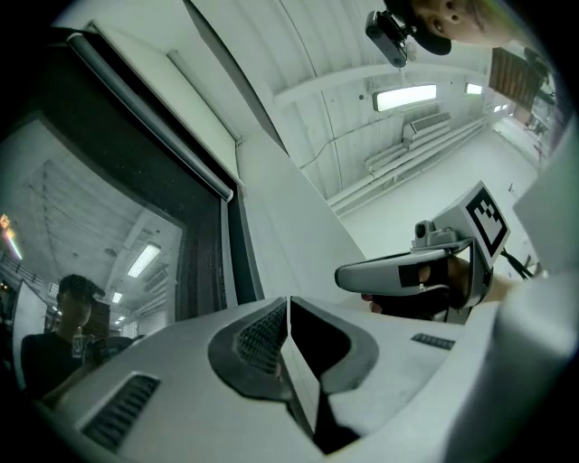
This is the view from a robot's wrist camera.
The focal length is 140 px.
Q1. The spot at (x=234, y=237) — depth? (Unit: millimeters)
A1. Roughly 354 millimeters.

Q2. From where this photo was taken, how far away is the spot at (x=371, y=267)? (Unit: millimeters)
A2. Maybe 104 millimeters.

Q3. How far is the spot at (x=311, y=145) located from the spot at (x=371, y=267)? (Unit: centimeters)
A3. Best guess: 138.3 centimeters.

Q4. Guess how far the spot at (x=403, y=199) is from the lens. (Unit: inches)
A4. Estimated at 56.8 inches.

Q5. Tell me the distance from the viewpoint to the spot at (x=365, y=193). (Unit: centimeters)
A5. Around 141.1 centimeters.

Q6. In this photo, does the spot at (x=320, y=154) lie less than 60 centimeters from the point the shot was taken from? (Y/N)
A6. N

